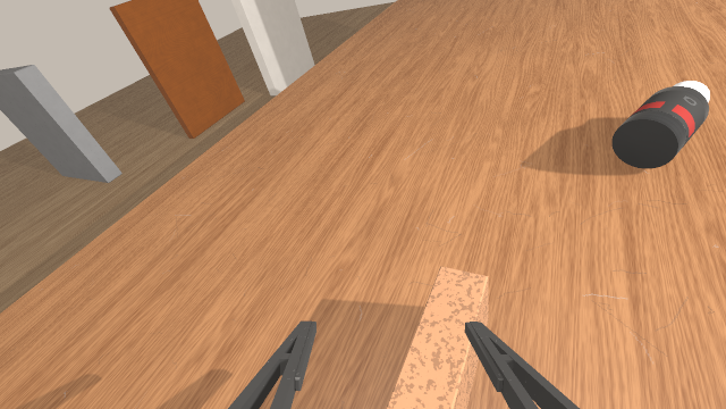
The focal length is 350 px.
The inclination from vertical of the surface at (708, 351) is 90°.
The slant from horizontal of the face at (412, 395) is 0°.
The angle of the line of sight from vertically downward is 52°.
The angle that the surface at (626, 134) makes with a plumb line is 0°.
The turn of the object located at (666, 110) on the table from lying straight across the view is 40°.
